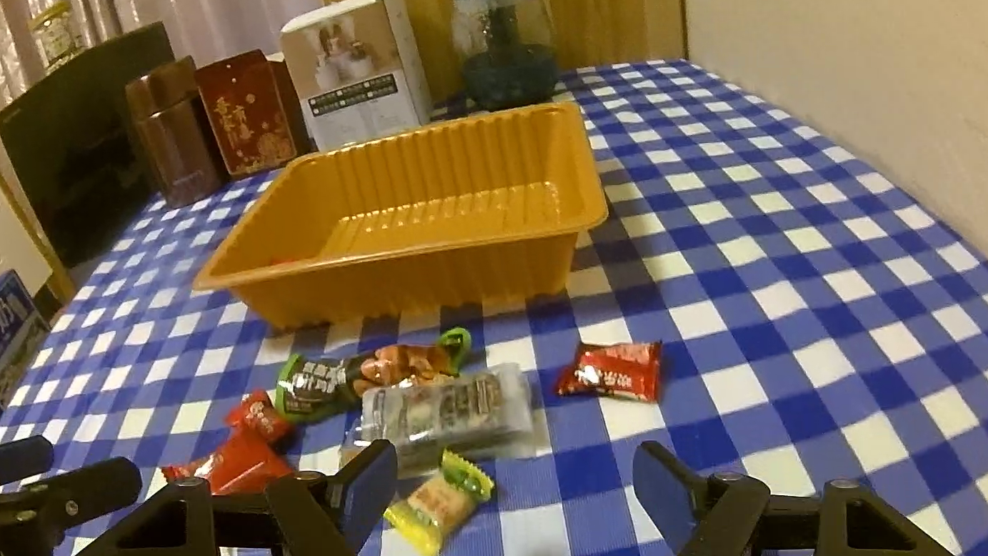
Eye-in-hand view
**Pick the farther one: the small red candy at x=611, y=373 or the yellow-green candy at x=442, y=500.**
The farther one is the small red candy.

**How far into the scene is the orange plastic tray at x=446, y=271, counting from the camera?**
Around 31.9 cm.

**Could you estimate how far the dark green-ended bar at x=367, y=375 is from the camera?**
Somewhere near 27.8 cm.

